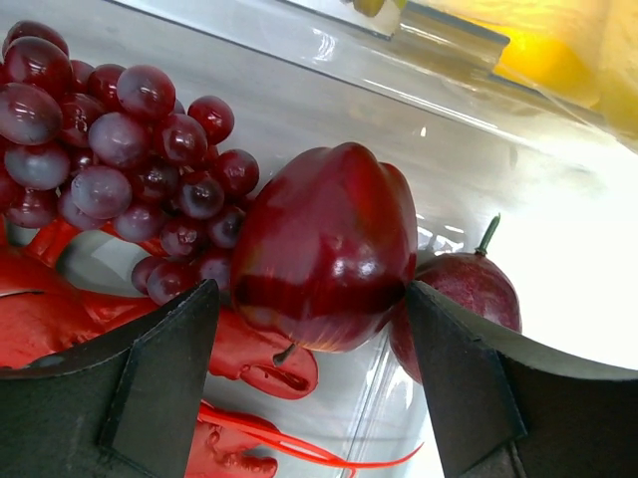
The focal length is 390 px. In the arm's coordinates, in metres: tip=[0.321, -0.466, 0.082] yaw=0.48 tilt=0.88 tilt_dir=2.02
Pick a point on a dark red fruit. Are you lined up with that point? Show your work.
Dark red fruit: at (324, 250)
Going straight down, the gripper lands at: (315, 292)
Gap right in the picture ≈ 0.003 m
Gap up in the picture ≈ 0.017 m
Picture right, in the arm's axes = (cos(yaw), sin(yaw)) = (cos(0.48), sin(0.48)) = (0.887, 0.462)
Picture up, in the arm's axes = (-sin(yaw), cos(yaw)) = (-0.462, 0.887)
Move = gap right × picture right + gap up × picture up = 0.003 × (0.887, 0.462) + 0.017 × (-0.462, 0.887) = (-0.005, 0.016) m
New position = tip + move = (0.321, -0.466) + (-0.005, 0.016) = (0.316, -0.450) m
Length of the move = √((-0.005)² + 0.016²) = 0.017 m
Lined up (within 0.02 m)? 0.017 < 0.02, so yes
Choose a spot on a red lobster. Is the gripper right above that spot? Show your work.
Red lobster: at (240, 369)
Going straight down, the gripper lands at: (315, 292)
Gap right in the picture ≈ -0.034 m
Gap up in the picture ≈ -0.043 m
Picture right, in the arm's axes = (cos(yaw), sin(yaw)) = (cos(0.48), sin(0.48)) = (0.887, 0.462)
Picture up, in the arm's axes = (-sin(yaw), cos(yaw)) = (-0.462, 0.887)
Move = gap right × picture right + gap up × picture up = -0.034 × (0.887, 0.462) + (-0.043) × (-0.462, 0.887) = (-0.010, -0.054) m
New position = tip + move = (0.321, -0.466) + (-0.010, -0.054) = (0.311, -0.520) m
Length of the move = √((-0.010)² + (-0.054)²) = 0.055 m
Lined up (within 0.02 m)? 0.055 ≥ 0.02, so no
